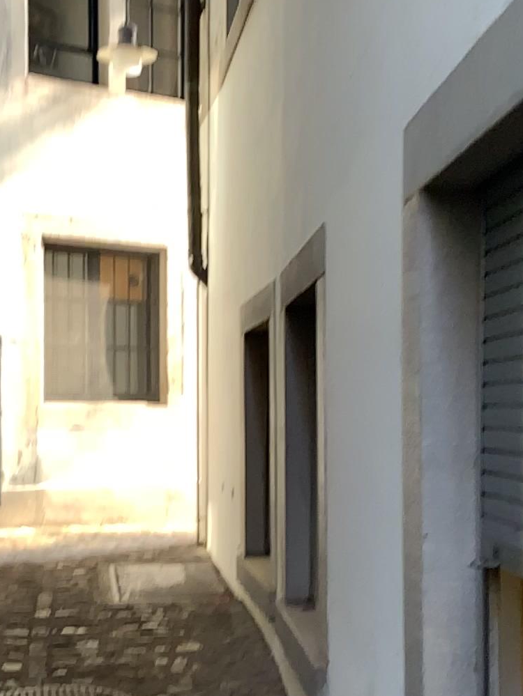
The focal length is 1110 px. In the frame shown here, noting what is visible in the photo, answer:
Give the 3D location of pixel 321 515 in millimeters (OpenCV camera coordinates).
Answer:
(192, 534, 3536)

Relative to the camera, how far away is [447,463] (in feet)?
6.88

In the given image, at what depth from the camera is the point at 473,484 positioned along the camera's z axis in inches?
81.9

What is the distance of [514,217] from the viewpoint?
73.7 inches

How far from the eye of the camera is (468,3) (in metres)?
1.75

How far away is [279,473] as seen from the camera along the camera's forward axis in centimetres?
435

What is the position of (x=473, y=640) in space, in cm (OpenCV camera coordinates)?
(39, 54, 205)

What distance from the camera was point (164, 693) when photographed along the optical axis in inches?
167

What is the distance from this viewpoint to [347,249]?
2801 millimetres

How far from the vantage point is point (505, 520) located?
1900mm

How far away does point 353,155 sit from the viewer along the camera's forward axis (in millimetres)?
2736

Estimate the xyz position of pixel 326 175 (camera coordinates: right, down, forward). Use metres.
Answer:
(0.19, -0.51, 3.37)
